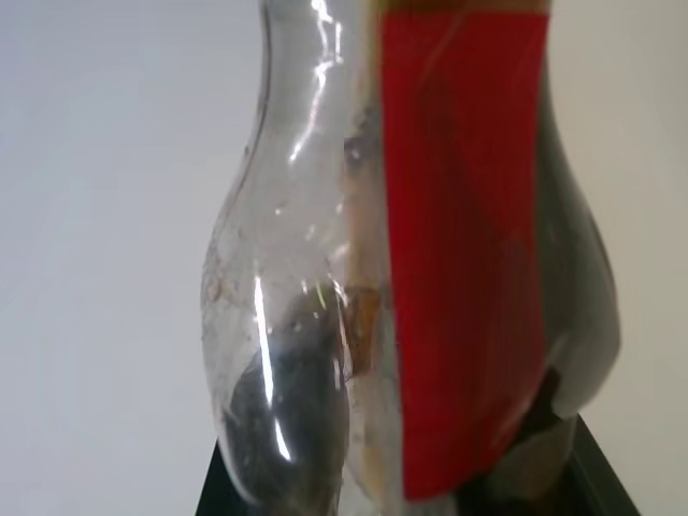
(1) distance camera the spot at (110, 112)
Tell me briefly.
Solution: Looks like 38.2 centimeters.
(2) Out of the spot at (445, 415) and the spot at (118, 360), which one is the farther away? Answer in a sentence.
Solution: The spot at (118, 360) sits farther back.
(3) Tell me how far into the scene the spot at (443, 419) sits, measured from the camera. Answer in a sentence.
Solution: The camera is 8.9 centimeters from the spot at (443, 419).
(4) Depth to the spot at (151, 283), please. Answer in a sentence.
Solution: The spot at (151, 283) sits about 35.6 centimeters away.
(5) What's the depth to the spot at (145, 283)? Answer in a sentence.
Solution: The depth is 35.7 centimeters.
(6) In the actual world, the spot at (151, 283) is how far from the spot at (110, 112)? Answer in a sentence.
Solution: It's about 16.4 centimeters.
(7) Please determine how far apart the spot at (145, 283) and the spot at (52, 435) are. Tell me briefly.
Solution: About 14.8 centimeters apart.
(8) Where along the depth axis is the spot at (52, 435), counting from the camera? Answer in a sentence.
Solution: It's 35.1 centimeters away.
